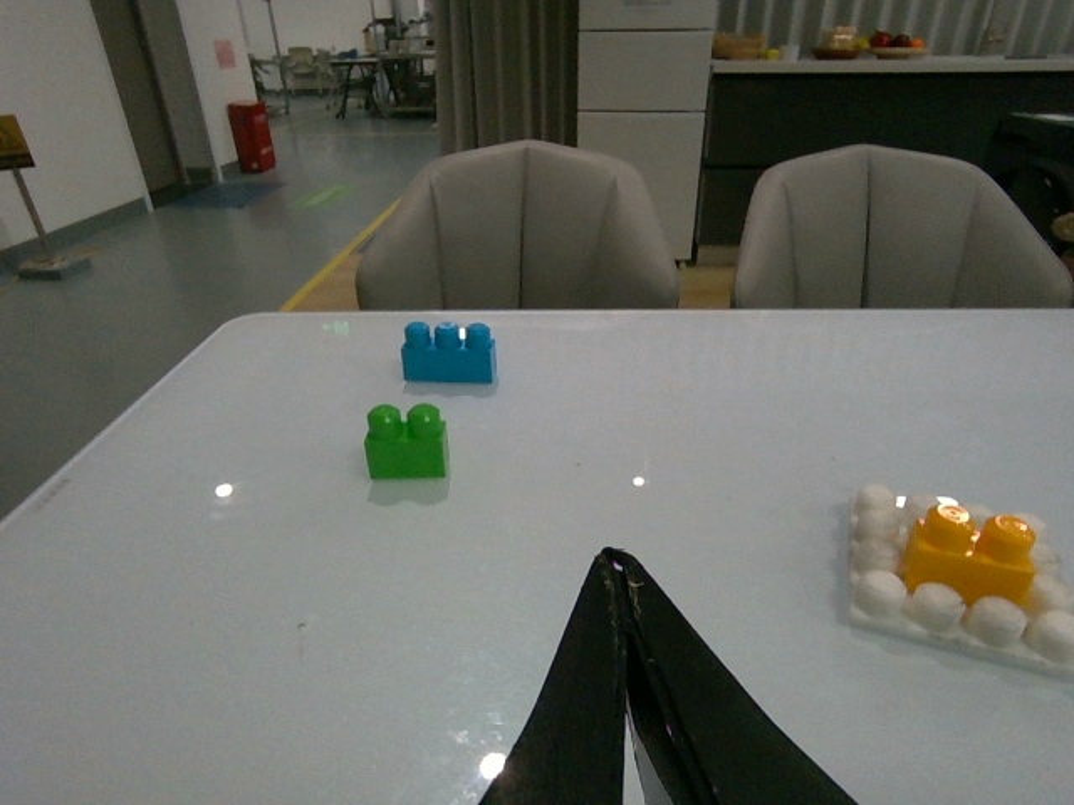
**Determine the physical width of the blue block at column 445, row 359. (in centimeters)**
6.0 cm

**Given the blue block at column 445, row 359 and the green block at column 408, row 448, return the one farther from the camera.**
The blue block

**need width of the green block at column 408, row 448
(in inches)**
2.6 in

